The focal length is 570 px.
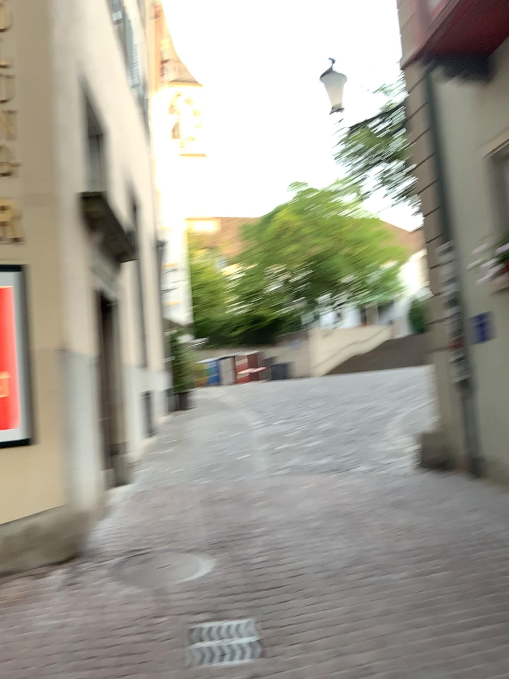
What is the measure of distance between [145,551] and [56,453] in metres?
1.10

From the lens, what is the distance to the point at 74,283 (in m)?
4.82

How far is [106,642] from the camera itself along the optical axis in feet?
10.5

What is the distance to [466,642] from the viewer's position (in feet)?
9.53

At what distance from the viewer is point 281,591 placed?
3.73 meters

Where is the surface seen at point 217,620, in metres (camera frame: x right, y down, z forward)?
(-0.23, 1.69, 3.41)

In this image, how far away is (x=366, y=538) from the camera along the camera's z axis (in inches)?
176

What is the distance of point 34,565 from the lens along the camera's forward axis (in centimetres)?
432

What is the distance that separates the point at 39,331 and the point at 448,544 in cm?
361

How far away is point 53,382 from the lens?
4.72 metres

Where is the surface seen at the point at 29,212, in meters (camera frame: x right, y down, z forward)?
(-1.90, -1.05, 4.78)

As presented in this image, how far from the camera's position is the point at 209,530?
16.3 feet

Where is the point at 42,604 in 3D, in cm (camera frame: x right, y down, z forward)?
(-138, 173, 370)

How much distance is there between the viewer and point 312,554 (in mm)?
4273
